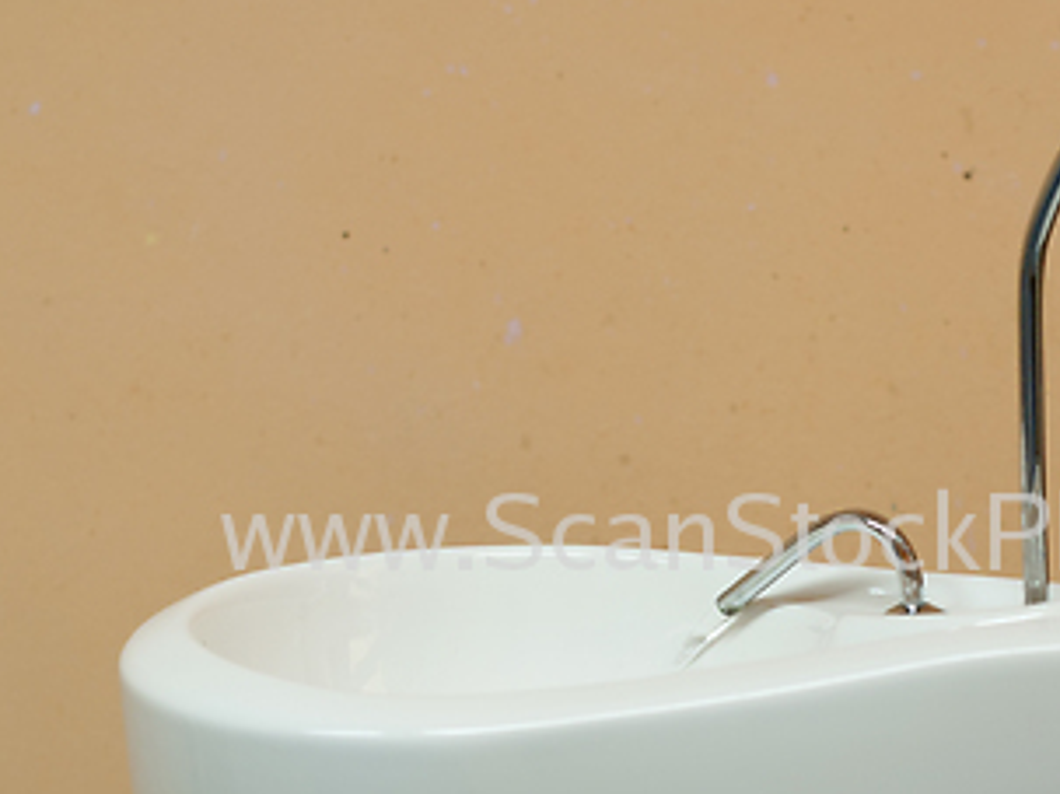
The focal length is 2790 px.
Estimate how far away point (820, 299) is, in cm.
128.0
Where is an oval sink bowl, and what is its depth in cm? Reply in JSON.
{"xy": [827, 781], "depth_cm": 79.4}
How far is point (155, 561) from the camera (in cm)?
131.9
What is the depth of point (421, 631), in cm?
101.8
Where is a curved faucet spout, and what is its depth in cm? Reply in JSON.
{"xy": [1040, 267], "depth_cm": 93.9}
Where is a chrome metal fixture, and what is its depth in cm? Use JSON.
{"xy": [820, 536], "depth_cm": 99.5}
